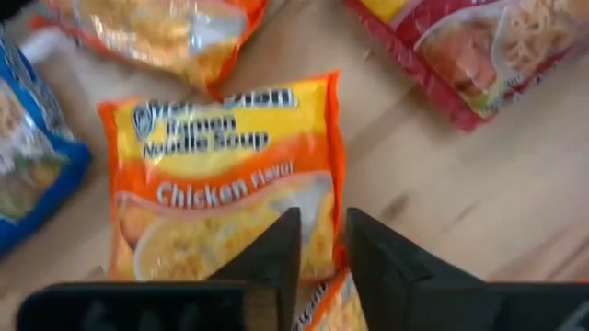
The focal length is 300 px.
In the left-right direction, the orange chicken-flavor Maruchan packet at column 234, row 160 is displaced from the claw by 4.0 centimetres to the left.
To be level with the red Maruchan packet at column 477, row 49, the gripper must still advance 6.9 centimetres.
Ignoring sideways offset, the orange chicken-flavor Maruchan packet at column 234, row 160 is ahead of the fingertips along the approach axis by 3.9 centimetres.
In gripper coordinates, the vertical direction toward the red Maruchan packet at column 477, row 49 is up.
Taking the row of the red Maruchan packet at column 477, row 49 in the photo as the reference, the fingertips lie below it.
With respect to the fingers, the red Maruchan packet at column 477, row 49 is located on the right.
